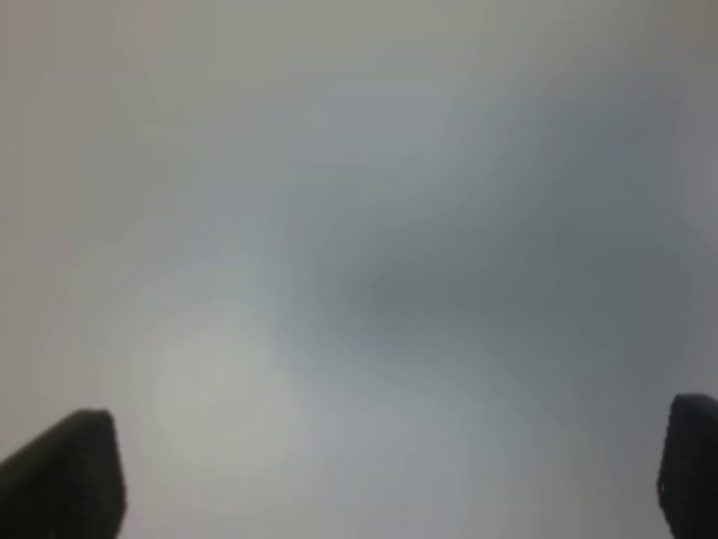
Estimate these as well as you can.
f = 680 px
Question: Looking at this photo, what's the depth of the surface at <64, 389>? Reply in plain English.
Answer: 26.4 centimetres.

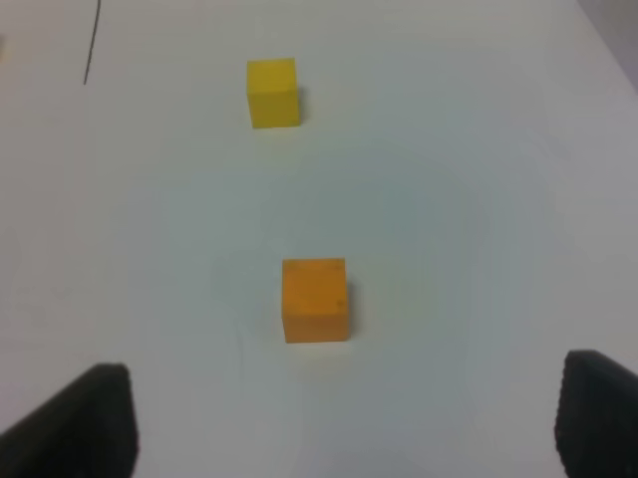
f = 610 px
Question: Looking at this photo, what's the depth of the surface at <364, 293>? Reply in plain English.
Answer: 41.8 centimetres.

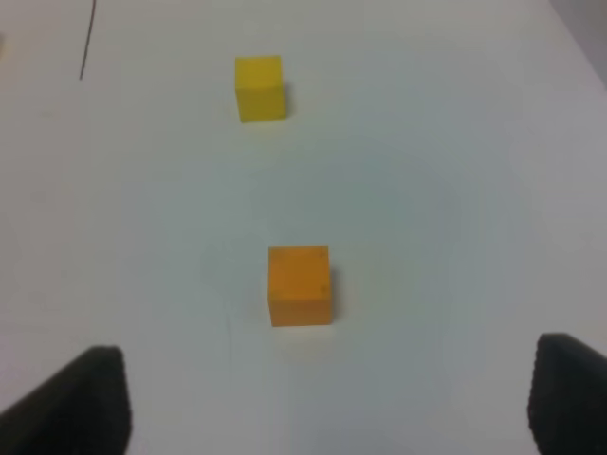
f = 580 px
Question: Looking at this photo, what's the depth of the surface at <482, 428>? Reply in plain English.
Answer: 35.4 centimetres.

